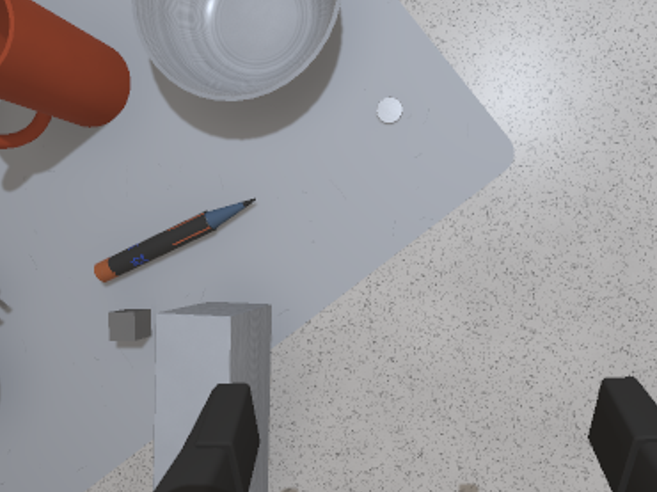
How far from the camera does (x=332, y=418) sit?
38.0 cm

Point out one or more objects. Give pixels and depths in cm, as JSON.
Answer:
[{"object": "coin", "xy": [389, 111], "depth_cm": 36.9}, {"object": "mug", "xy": [27, 66], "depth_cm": 33.0}, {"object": "cube", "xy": [128, 324], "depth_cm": 39.5}, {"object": "block", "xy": [201, 365], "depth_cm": 32.3}, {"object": "marker", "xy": [166, 242], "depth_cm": 39.4}]

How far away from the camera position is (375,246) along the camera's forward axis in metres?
0.373

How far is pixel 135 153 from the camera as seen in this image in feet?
1.370

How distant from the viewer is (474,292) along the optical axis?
0.357m

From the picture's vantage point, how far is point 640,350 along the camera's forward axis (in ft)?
1.087

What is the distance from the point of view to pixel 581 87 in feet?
1.121

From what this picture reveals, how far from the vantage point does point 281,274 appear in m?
0.389
